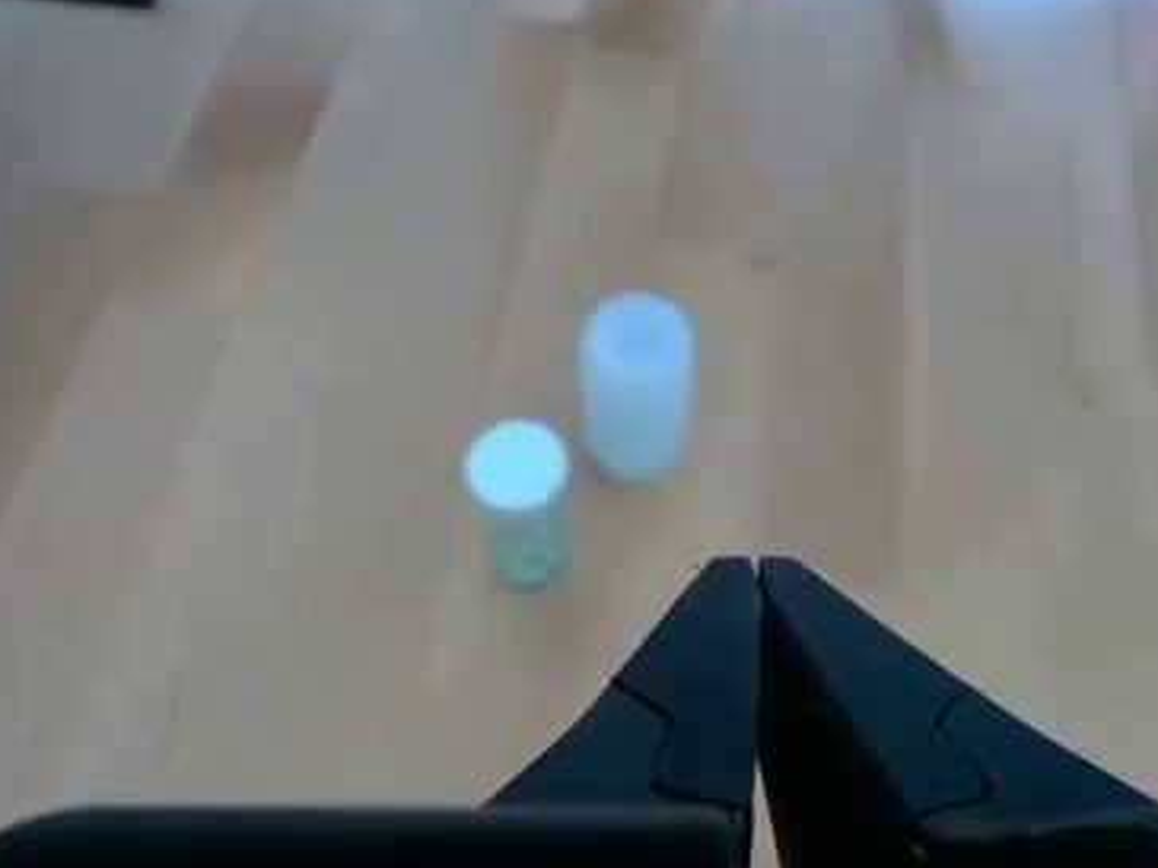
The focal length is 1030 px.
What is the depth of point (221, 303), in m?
0.367
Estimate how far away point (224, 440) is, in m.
0.340
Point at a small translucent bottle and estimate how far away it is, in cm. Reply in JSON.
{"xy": [516, 459], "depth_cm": 27.3}
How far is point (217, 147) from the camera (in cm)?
40.4
